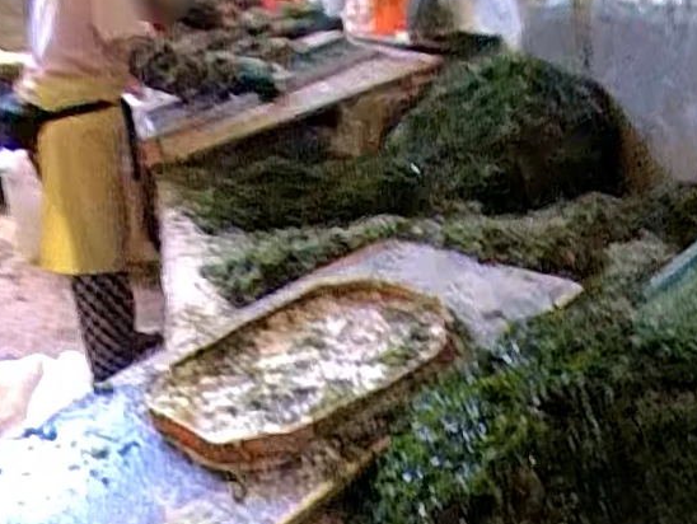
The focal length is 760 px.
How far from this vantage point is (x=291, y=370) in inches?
34.21

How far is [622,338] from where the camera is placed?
2.305 ft

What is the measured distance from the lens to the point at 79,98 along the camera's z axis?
198.1 centimetres

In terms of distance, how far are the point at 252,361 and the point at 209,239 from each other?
51.3 cm

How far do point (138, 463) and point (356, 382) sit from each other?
0.244 meters

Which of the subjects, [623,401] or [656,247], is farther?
[656,247]

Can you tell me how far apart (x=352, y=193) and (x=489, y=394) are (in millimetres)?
968

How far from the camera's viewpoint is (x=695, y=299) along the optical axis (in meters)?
0.847

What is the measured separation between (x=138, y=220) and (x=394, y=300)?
1.284m

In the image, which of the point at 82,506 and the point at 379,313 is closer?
the point at 82,506

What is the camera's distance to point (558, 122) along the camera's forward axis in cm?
192.5

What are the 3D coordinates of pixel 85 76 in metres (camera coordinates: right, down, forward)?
(-0.662, -0.466, 1.918)

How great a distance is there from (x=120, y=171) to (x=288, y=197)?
65.4 centimetres

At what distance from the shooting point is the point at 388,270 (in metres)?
1.075

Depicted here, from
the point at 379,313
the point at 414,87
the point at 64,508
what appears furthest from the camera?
the point at 414,87

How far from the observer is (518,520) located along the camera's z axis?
0.557 meters

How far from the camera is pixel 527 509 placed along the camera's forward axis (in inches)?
22.23

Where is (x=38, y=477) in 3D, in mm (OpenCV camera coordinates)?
(-305, 212, 748)

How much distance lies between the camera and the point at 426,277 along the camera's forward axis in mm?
1095

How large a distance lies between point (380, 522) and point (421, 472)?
6.0 cm

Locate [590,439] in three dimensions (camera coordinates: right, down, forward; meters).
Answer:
(0.191, 0.140, 0.600)

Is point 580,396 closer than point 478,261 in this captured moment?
Yes

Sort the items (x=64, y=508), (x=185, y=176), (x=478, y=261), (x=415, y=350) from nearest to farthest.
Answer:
(x=64, y=508), (x=415, y=350), (x=478, y=261), (x=185, y=176)
